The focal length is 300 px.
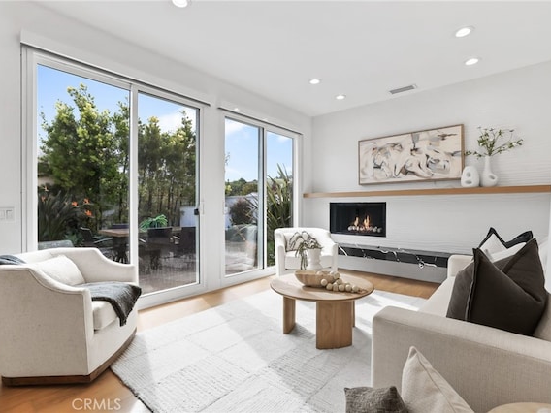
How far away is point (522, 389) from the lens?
97cm

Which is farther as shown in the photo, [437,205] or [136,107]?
[437,205]

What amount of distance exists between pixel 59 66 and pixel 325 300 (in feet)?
9.50

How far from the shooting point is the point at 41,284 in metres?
1.70

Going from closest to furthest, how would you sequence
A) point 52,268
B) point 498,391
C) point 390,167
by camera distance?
1. point 498,391
2. point 52,268
3. point 390,167

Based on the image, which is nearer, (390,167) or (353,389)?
(353,389)

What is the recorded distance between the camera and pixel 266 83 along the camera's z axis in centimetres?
398

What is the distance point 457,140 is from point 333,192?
6.24 feet

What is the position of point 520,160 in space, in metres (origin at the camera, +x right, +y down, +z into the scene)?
(2.90, -0.55, 3.68)

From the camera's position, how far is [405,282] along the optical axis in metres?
4.22

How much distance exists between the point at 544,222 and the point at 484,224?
56 centimetres

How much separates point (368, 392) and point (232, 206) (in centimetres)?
351

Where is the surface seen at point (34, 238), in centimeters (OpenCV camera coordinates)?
(-191, 25, 237)

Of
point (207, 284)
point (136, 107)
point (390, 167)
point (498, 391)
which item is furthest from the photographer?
point (390, 167)

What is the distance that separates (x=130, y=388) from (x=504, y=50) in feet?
14.5

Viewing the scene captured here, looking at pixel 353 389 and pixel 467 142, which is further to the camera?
pixel 467 142

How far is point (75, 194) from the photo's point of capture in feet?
8.82

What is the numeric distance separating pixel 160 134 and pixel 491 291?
3197mm

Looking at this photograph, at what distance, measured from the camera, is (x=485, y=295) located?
1160 mm

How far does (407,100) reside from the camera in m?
4.47

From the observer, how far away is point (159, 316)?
9.46ft

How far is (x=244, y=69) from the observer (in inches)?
140

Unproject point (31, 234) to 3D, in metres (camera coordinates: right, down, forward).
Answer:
(-1.92, 0.22, 2.35)
